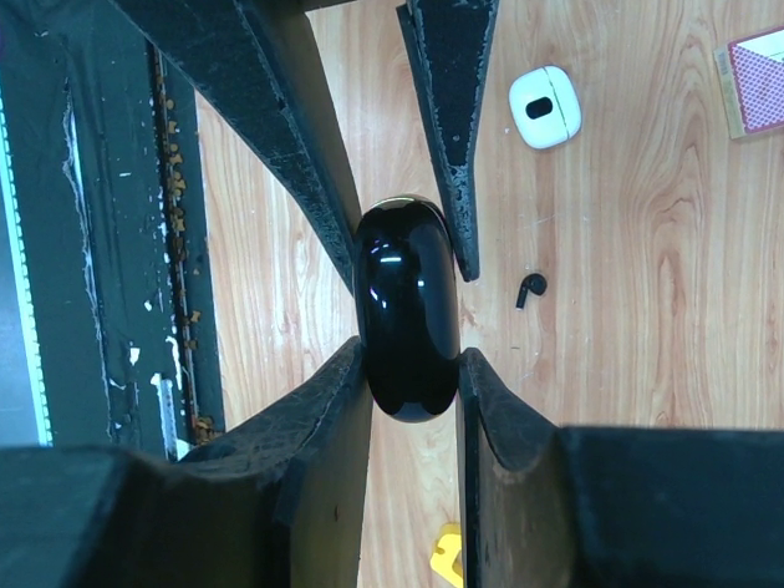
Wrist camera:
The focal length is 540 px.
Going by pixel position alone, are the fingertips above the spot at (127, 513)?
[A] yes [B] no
[A] yes
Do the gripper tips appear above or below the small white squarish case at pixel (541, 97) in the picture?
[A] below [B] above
[A] below
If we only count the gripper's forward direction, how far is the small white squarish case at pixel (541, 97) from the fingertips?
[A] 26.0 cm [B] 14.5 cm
[A] 26.0 cm
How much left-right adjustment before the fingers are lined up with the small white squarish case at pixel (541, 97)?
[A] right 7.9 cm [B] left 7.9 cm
[A] right 7.9 cm
